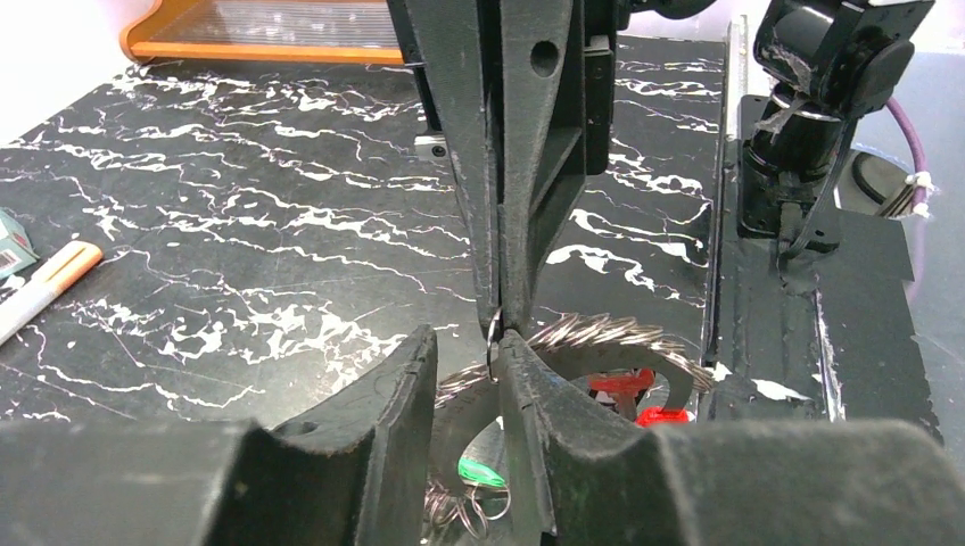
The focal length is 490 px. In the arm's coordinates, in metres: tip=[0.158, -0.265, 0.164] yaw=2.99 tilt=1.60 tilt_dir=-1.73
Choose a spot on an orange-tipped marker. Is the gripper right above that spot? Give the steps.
Orange-tipped marker: at (79, 256)
Going straight down, the gripper lands at: (470, 386)
Error right in the picture ≈ -0.313 m
Error up in the picture ≈ 0.180 m
Picture right, in the arm's axes = (cos(yaw), sin(yaw)) = (cos(2.99), sin(2.99)) = (-0.989, 0.151)
Picture up, in the arm's axes = (-sin(yaw), cos(yaw)) = (-0.151, -0.989)
Move = error right × picture right + error up × picture up = -0.313 × (-0.989, 0.151) + 0.180 × (-0.151, -0.989) = (0.282, -0.225) m
New position = tip + move = (0.158, -0.265) + (0.282, -0.225) = (0.440, -0.490) m
Distance to move = √(0.282² + (-0.225)²) = 0.361 m
Lined up (within 0.02 m)? 0.361 ≥ 0.02, so no
